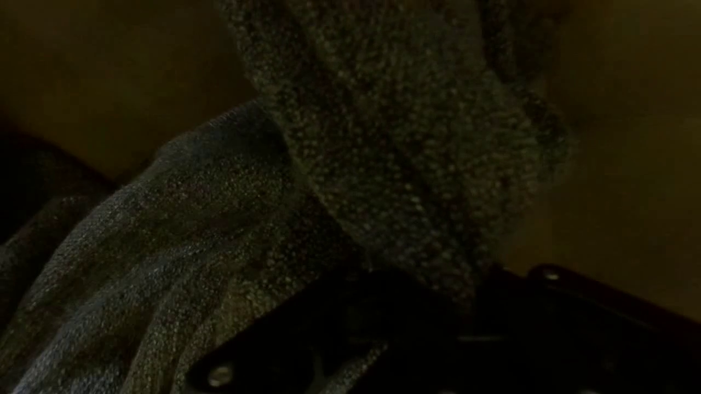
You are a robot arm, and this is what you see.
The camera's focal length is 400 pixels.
Q: Quick check: how far is the spot at (317, 361) from the spot at (588, 18) in centimetres? Just the number.
A: 29.8
Q: Tell me the distance from the viewpoint to the spot at (317, 361). Measure in centimetres. Just the number.
A: 10.3
Q: farther from camera: the spot at (588, 18) or the spot at (146, 152)?
A: spot at (146, 152)
Q: What's the distance from my viewpoint to the spot at (667, 180) in centimetres? Just the number.
A: 24.3
Q: What's the depth to the spot at (168, 81) in centimetres? Just the number.
A: 32.0
Q: Tell me the distance from the viewpoint to the spot at (203, 44). Measure in centimetres. Just the number.
A: 30.7
Q: Could you estimate how far the spot at (653, 245) is from the camera in centimetres? Just the number.
A: 23.1
